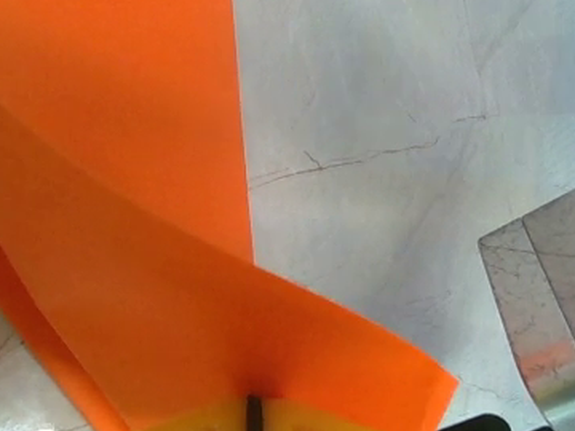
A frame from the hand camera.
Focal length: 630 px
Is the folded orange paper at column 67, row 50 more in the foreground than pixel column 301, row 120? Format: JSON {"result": true}
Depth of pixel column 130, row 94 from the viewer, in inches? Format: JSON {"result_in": 4.1}
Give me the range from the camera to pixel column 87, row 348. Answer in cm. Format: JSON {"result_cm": 9.9}
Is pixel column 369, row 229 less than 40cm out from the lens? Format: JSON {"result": true}
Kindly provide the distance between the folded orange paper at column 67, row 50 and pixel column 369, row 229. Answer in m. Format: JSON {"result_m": 0.103}
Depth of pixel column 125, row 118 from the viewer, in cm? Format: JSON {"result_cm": 10.4}
